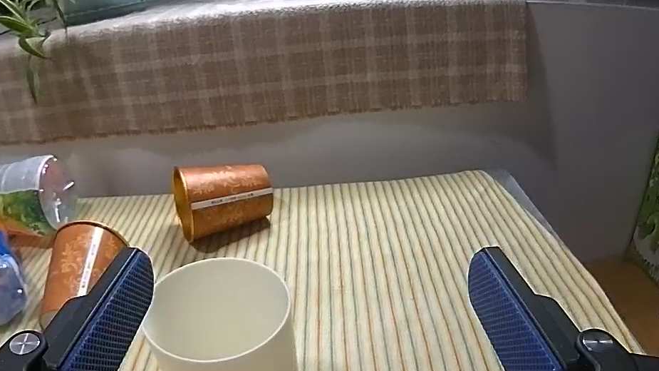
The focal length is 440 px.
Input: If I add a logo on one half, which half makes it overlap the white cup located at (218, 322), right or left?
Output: Left
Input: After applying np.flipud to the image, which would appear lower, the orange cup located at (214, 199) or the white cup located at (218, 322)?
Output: The orange cup
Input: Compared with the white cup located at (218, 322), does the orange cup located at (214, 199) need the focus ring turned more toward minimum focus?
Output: No
